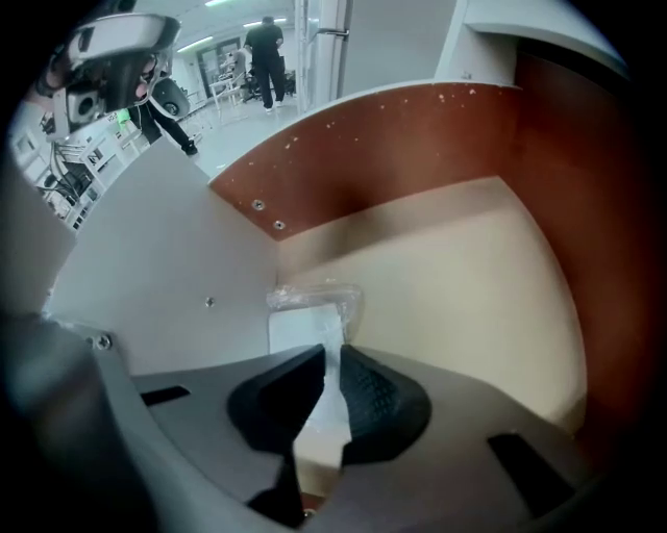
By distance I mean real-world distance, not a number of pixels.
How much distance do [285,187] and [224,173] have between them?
0.05m

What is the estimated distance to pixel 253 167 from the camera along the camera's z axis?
96 millimetres

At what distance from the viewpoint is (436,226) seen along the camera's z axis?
4.44 inches

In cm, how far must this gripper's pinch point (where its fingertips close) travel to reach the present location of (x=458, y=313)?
9.6

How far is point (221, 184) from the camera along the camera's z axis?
0.10 m

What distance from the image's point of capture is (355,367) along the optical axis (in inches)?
3.23

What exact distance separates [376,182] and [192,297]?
160 millimetres

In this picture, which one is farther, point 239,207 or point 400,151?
point 239,207

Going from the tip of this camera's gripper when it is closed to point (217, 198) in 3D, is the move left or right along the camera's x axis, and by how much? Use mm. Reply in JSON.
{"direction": "left", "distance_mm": 94}

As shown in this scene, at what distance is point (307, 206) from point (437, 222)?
111 millimetres

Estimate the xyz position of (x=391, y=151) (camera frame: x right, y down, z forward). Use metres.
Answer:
(0.039, -0.082, 0.092)

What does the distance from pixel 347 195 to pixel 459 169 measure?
0.10m

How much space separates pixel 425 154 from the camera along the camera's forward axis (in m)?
0.09

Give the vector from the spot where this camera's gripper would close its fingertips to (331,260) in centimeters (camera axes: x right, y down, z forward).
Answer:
(0.5, -6.0, 3.7)

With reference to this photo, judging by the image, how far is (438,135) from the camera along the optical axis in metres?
0.08

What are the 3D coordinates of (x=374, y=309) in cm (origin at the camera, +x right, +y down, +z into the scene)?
(3.1, 3.2, 11.8)

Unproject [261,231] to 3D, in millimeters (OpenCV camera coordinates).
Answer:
(-76, -39, 154)

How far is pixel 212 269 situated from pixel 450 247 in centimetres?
18.2

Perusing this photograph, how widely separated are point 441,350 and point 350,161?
146 millimetres

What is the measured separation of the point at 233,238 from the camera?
124 mm

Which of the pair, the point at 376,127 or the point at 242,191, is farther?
the point at 242,191

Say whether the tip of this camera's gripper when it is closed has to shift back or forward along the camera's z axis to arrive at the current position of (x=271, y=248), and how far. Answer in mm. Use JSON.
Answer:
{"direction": "forward", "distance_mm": 58}

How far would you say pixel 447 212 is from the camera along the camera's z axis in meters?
0.11

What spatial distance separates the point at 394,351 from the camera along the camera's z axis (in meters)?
0.10

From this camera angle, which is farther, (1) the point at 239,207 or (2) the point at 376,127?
(1) the point at 239,207
